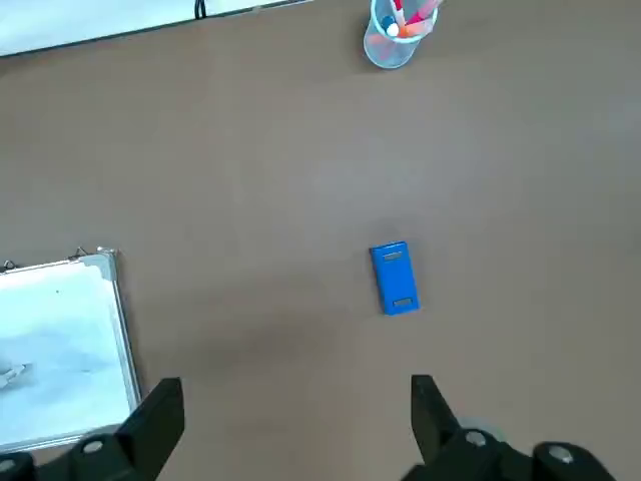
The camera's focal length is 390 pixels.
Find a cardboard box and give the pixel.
There isn't a cardboard box in this view.
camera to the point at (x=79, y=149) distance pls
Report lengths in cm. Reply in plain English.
The camera is 61.3 centimeters from the point at (x=79, y=149).
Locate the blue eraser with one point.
(x=395, y=278)
